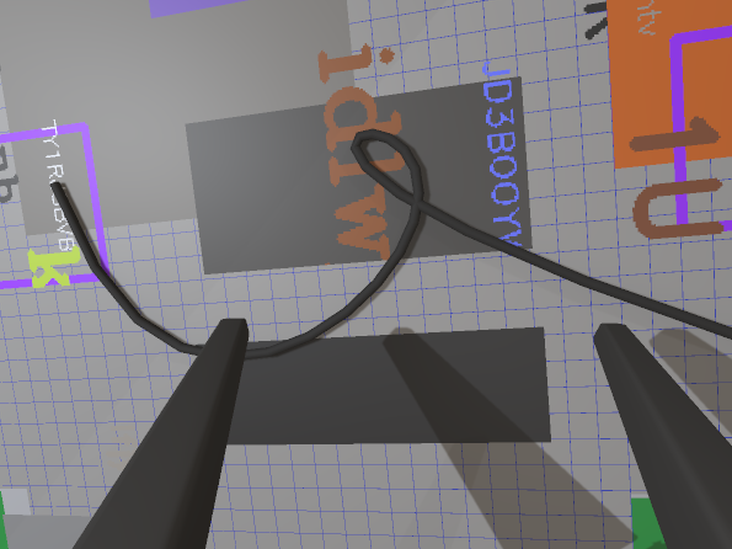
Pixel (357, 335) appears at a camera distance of 7.2 in.
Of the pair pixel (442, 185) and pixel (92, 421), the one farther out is pixel (92, 421).
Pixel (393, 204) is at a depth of 6.8 in.
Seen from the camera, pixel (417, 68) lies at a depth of 6.5 in.
